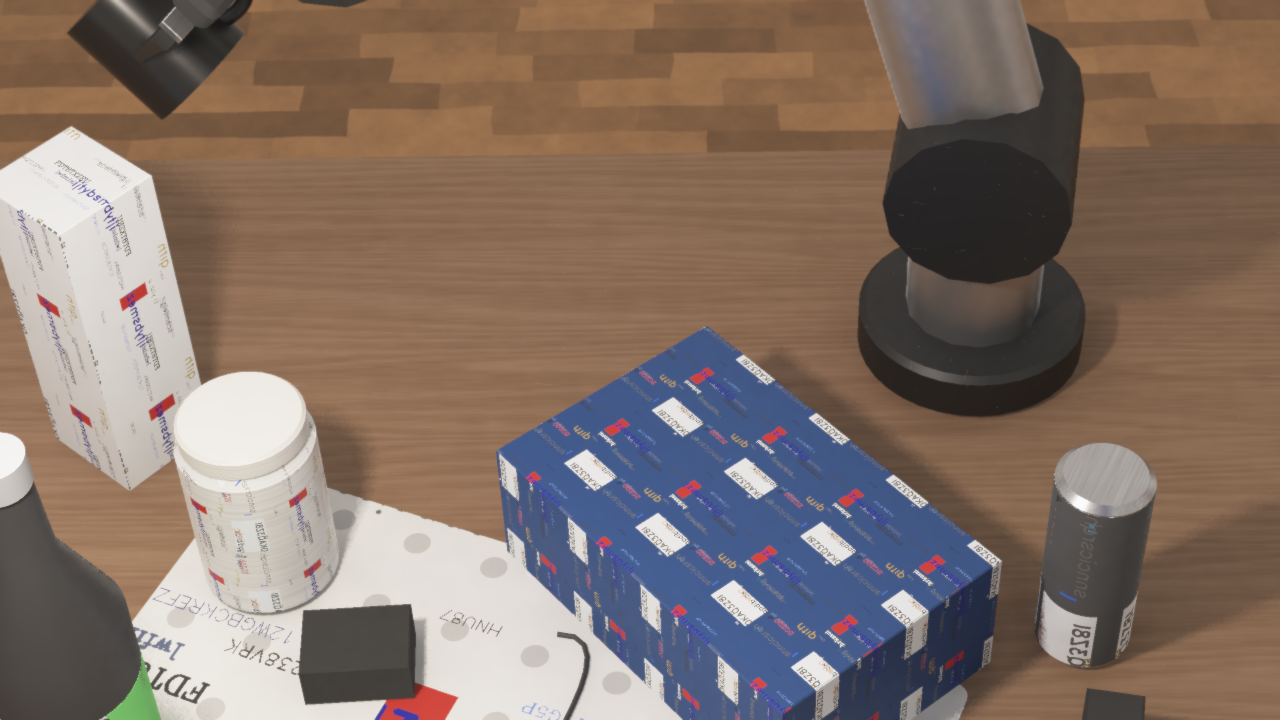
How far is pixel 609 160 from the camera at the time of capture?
1.614m

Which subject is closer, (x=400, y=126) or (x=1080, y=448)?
(x=1080, y=448)

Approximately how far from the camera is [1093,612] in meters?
1.239

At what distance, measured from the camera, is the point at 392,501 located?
1387 millimetres

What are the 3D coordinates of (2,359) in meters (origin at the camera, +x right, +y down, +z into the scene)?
(-0.415, 0.000, 1.489)

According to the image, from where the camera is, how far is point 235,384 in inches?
50.40

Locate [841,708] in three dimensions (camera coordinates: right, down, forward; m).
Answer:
(0.105, 0.182, 1.193)

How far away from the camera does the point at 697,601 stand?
120.8cm

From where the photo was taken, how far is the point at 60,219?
1.264m

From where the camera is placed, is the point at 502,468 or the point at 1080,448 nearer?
the point at 1080,448

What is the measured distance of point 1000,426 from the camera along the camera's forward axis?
4.641 ft

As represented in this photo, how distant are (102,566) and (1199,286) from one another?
72.1 centimetres

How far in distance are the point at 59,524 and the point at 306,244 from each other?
0.920 ft

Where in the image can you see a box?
(745,547)

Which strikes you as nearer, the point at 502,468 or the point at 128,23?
the point at 502,468

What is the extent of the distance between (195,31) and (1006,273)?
515 mm

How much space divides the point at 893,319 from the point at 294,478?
402mm

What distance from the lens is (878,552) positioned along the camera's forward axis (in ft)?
4.029
